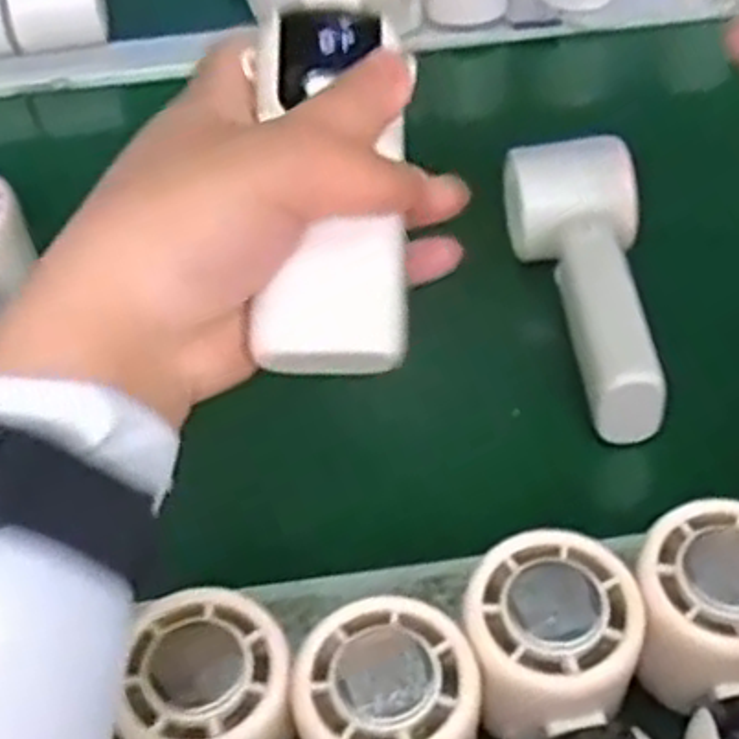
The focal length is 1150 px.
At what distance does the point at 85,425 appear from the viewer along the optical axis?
271 millimetres

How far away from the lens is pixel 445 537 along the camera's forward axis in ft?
1.681

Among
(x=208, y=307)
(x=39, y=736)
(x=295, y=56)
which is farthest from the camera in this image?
(x=295, y=56)

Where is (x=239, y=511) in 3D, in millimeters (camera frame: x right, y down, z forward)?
(-57, 62, 507)

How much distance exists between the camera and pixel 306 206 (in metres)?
0.292

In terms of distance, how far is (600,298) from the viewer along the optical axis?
1.589 ft

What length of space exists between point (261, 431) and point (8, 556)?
0.819 ft

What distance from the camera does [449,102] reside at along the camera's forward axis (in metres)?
0.778

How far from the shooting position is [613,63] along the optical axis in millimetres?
749

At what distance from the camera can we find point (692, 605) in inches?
14.05

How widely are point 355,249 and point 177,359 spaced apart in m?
0.057

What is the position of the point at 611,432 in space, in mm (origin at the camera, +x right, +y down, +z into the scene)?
(99, 26, 469)

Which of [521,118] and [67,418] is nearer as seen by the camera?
[67,418]

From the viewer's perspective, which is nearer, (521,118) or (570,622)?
(570,622)

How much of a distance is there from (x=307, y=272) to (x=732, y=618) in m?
0.168

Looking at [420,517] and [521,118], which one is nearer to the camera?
[420,517]

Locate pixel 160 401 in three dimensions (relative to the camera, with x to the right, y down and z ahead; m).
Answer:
(-0.054, 0.008, 0.303)

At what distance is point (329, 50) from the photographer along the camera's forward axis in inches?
12.83

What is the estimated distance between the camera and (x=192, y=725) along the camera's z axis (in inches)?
13.48

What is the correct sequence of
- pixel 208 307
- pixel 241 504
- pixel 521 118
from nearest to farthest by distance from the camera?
pixel 208 307
pixel 241 504
pixel 521 118

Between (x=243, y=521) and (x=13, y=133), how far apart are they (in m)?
0.376

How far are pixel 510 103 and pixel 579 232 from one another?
0.976 feet

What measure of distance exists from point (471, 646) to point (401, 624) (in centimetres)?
2.2
